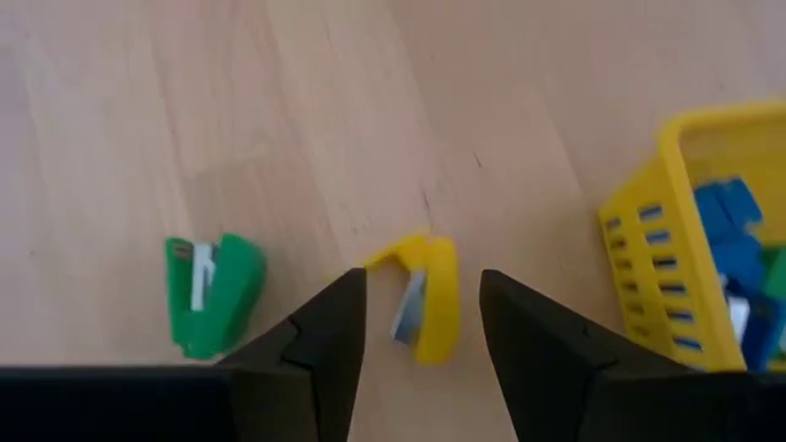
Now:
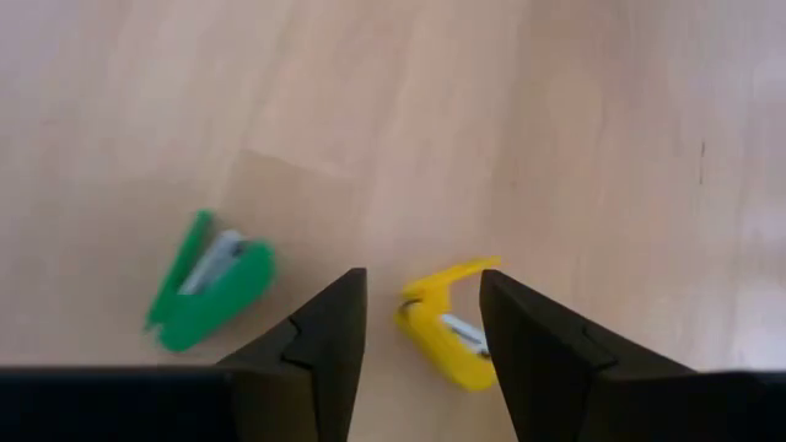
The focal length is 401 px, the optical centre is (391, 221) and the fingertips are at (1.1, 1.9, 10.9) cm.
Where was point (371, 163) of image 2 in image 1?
[294, 128]
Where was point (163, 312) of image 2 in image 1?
[184, 331]
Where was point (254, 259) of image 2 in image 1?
[236, 254]
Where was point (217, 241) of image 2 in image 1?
[197, 256]
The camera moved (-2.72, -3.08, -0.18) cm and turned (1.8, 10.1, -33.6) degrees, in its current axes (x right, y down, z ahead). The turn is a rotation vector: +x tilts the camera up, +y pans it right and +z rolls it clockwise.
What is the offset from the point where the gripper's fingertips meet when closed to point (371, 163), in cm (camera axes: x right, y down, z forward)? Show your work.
Same point in image 1: (294, 128)
Lens distortion: small
Without the rotation = (294, 128) rotated by (-1.8, -10.1, 33.6) degrees = (289, 77)
Parallax in y = 77 - 163 = -86 px
Pixels from centre = 77 - 221 = -144 px
Depth = (focal length * move down - pixels from centre * move ahead) / parallax = (401 * (-3.08) - (-144) * (-0.18)) / (-86) = (-1235.08 - 25.92) / (-86) = -1261 / (-86) = 14.7 cm
Right of the camera = (x - centre x) * depth / focal length = (371 - 391) * 14.7 / 401 = -0.7 cm
Down from the camera = (y - centre y) * depth / focal length = (163 - 221) * 14.7 / 401 = -2.1 cm
Offset = (right, down, depth) - fingertips = (-0.7, -2.1, 14.7) - (1.1, 1.9, 10.9) = (-1.8, -4.0, 3.8) cm
Between the fingers? no
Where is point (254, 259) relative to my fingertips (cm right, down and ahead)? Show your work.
Same point in image 1: (236, 254)
Lens distortion: small
Without the rotation = (236, 254) rotated by (-1.8, -10.1, 33.6) degrees = (157, 149)
Parallax in y = 149 - 259 = -110 px
Pixels from centre = 149 - 221 = -72 px
Depth = (focal length * move down - pixels from centre * move ahead) / parallax = (401 * (-3.08) - (-72) * (-0.18)) / (-110) = (-1235.08 - 12.96) / (-110) = -1248.04 / (-110) = 11.3 cm
Right of the camera = (x - centre x) * depth / focal length = (254 - 391) * 11.3 / 401 = -3.9 cm
Down from the camera = (y - centre y) * depth / focal length = (259 - 221) * 11.3 / 401 = 1.1 cm
Offset = (right, down, depth) - fingertips = (-3.9, 1.1, 11.3) - (1.1, 1.9, 10.9) = (-5.0, -0.8, 0.4) cm
Between the fingers? maybe
